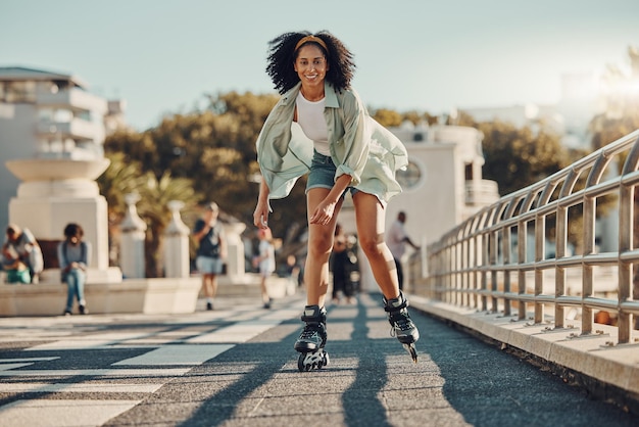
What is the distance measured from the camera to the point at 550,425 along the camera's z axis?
3844 millimetres

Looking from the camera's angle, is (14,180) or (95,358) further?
(14,180)

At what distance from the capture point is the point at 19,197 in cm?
1784

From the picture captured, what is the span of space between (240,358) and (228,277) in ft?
95.1

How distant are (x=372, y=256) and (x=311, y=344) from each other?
599 mm

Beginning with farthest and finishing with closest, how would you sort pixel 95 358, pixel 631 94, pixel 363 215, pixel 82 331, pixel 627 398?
1. pixel 631 94
2. pixel 82 331
3. pixel 95 358
4. pixel 363 215
5. pixel 627 398

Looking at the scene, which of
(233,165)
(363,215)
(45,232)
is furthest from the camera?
(233,165)

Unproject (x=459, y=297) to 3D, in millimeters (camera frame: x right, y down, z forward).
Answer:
(1696, 1017, 13023)

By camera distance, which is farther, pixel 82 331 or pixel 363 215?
pixel 82 331

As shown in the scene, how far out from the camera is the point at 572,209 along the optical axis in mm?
60906

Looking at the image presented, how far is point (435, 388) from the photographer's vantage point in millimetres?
5059

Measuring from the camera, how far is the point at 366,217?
6035mm

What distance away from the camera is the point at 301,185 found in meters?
52.0

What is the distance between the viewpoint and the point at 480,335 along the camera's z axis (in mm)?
8695

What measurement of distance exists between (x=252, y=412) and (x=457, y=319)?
6.00m

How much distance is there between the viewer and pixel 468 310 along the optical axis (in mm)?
10836

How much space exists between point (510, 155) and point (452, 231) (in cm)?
5860

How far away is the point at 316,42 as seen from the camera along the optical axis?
6051 millimetres

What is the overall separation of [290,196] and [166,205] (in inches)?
580

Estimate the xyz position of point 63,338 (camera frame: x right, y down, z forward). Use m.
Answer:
(-2.32, 1.13, 9.77)

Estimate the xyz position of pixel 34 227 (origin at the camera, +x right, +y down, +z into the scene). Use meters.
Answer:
(-4.62, 0.22, 17.47)

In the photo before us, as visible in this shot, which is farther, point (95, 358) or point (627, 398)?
point (95, 358)

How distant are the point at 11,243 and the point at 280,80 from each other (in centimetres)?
1040
